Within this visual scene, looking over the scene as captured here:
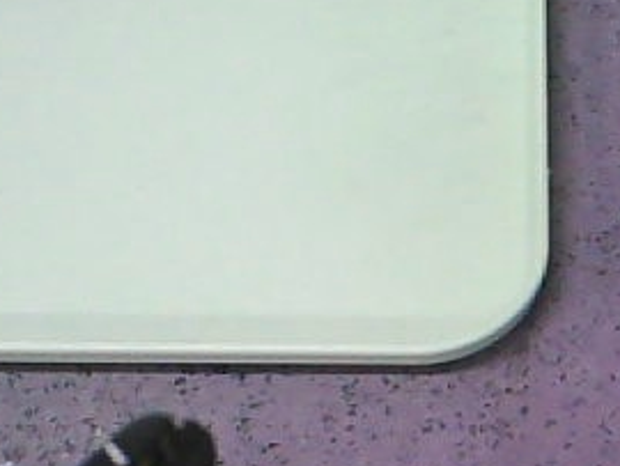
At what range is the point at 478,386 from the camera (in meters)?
0.29

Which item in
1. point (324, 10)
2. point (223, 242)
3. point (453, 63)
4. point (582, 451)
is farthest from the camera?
point (324, 10)

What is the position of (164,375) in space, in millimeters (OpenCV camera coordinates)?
(-37, 37, 307)

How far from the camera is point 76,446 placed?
299mm

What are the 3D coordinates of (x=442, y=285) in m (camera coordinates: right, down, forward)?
(0.036, 0.014, 0.307)

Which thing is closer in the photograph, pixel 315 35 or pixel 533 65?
pixel 533 65

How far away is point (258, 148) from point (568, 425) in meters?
0.13

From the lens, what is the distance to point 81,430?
0.30 metres

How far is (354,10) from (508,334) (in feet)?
0.44

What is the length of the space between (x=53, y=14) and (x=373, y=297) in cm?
16.0

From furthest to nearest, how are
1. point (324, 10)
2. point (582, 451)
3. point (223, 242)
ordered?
point (324, 10) > point (223, 242) > point (582, 451)

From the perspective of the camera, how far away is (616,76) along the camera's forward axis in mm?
346

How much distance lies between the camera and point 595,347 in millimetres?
291

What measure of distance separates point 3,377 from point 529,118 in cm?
16.3

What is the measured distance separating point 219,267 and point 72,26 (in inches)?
4.54

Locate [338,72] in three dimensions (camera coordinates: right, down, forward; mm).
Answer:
(9, -51, 361)

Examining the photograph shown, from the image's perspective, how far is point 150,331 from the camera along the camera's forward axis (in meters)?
0.31

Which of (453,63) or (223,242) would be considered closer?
(223,242)

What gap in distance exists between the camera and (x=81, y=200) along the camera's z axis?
0.34 metres

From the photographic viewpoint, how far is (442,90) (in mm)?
350

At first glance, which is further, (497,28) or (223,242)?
(497,28)

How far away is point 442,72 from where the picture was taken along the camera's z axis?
13.97 inches
